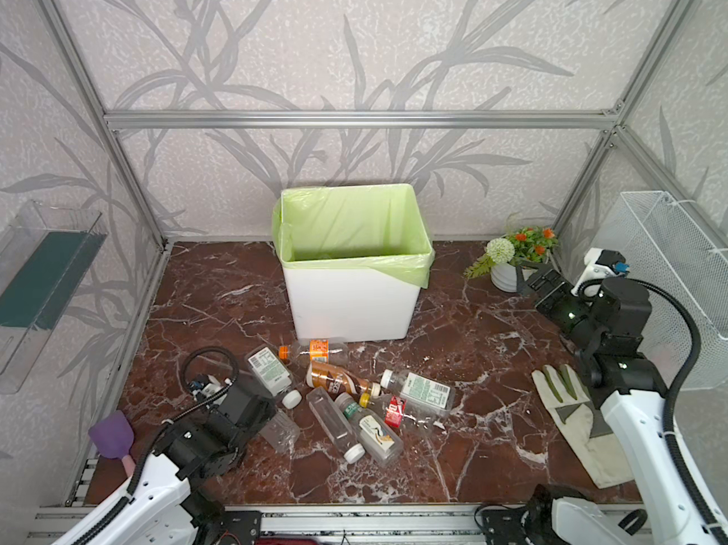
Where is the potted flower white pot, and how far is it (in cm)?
(505, 259), 100.3 cm
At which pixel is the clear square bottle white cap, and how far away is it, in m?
(334, 424), 0.814 m
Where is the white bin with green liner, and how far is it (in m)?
(357, 259), 0.768 m
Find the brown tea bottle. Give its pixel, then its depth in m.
(319, 375), 0.894 m
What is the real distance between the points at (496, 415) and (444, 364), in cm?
15.3
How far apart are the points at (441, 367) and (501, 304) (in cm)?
26.5
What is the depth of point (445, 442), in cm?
86.3
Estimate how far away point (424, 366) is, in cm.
97.9
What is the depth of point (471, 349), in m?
1.007
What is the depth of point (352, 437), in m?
0.842
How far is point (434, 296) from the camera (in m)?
1.114
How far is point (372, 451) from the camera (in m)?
0.820
